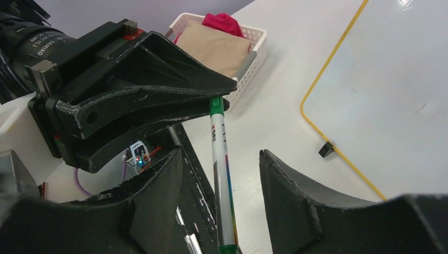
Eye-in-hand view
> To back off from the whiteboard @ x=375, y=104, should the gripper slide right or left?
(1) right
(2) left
(2)
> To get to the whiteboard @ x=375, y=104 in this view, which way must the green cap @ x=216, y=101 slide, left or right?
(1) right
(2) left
(1)
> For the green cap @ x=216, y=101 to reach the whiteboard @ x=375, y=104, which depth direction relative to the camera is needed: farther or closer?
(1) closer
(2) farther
(2)
